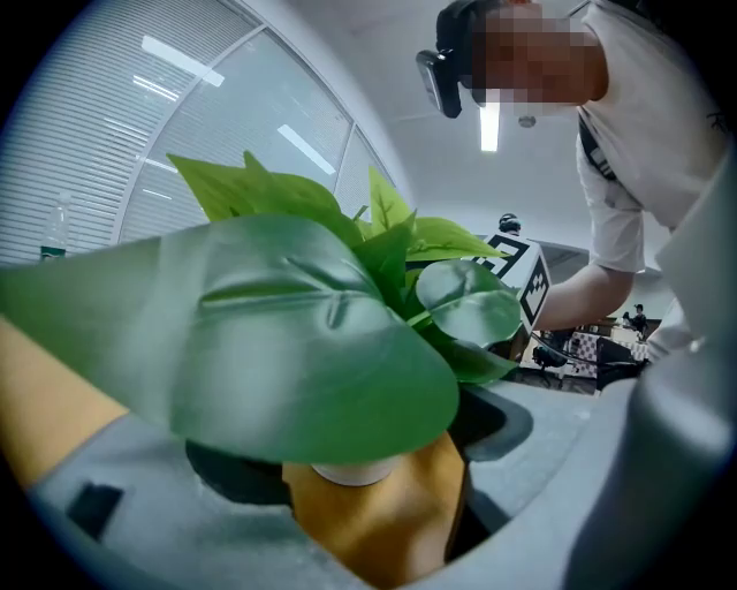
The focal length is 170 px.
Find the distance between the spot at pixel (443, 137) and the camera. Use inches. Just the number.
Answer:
83.3
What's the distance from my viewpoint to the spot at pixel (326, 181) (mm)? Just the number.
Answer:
1156
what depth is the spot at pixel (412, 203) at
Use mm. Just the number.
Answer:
3004
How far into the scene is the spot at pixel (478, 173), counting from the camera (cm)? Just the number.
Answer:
235.5
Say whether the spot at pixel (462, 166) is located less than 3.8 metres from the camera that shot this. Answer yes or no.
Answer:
yes
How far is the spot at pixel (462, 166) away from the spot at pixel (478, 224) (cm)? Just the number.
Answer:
106.1
